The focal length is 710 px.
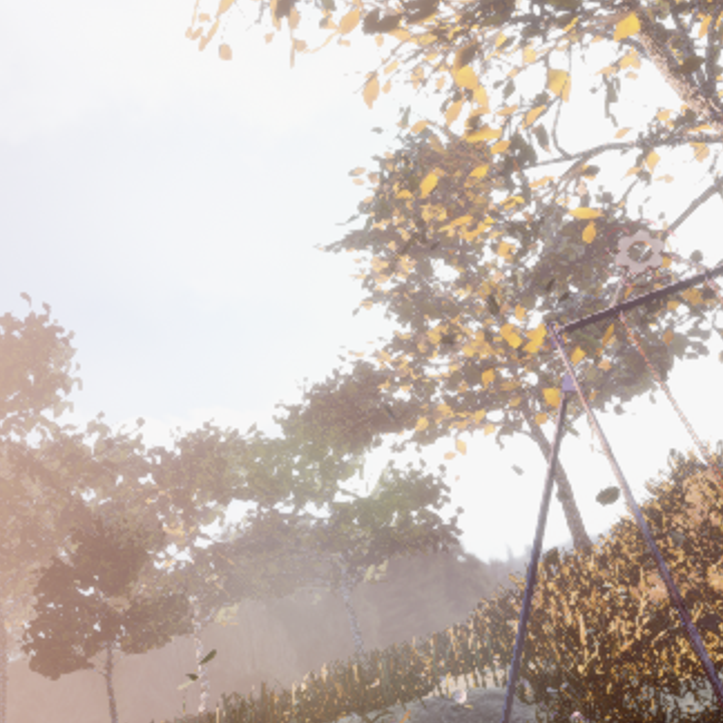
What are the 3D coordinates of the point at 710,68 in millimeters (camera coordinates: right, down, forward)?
(11370, -9827, 24322)

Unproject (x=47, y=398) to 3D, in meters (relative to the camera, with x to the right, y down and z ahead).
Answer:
(-21.15, 2.36, 46.02)

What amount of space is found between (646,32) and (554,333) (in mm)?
17387

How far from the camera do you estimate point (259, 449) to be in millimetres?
48471

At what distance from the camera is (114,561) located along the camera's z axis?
30594mm

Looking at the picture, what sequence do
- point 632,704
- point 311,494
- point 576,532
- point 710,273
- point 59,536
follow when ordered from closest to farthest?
point 710,273
point 632,704
point 59,536
point 576,532
point 311,494

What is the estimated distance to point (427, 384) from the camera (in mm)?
42844

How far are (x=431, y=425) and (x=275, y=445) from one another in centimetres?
1058

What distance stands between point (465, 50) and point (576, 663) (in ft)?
58.0

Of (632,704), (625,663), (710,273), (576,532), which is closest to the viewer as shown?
(710,273)

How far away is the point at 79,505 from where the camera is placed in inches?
1615

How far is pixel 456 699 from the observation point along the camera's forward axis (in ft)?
49.4

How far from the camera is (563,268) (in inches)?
1720

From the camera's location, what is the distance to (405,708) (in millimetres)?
15366

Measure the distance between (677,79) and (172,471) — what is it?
42.8m

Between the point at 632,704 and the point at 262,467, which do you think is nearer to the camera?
the point at 632,704

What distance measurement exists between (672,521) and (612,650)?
334 inches

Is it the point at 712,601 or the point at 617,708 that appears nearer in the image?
the point at 617,708

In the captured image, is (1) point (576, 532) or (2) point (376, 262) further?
(2) point (376, 262)

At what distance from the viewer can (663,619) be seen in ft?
72.8

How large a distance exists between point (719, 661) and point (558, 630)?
484 cm

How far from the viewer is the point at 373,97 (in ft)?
77.5

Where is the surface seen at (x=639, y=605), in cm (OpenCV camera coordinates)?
(756, 668, 2172)
